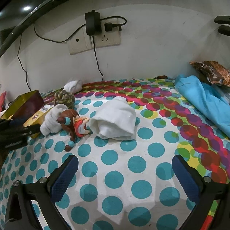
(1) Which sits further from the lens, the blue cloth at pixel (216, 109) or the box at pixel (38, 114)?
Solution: The box.
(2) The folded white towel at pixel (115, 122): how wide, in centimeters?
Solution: 6.6 centimeters.
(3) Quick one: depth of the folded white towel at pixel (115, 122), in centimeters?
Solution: 14.7 centimeters.
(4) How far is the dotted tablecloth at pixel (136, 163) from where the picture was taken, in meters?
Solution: 0.143 meters.
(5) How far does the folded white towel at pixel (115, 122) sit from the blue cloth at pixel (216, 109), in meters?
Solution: 0.189 meters.
